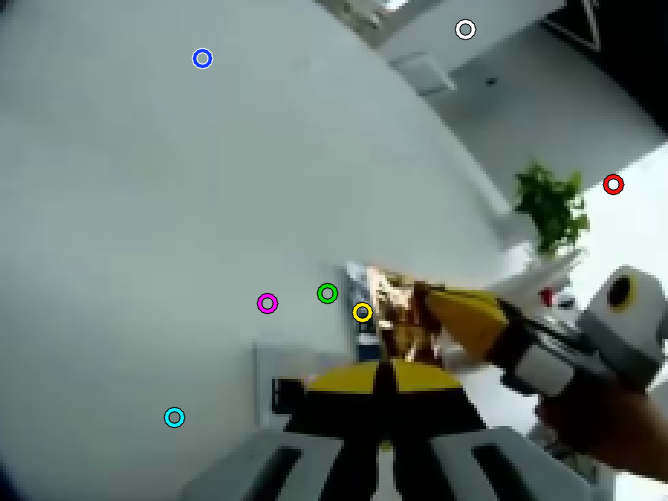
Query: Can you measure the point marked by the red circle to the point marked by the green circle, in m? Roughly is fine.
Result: 2.66 m
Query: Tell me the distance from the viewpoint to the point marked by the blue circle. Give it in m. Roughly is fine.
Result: 0.23 m
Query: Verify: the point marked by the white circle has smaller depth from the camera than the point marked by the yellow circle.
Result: no
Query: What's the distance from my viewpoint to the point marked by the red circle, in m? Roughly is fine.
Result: 1.47 m
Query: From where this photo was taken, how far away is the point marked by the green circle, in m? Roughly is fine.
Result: 0.22 m
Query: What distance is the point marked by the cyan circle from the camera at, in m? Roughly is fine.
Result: 0.11 m
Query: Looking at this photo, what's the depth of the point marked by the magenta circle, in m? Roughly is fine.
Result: 0.18 m
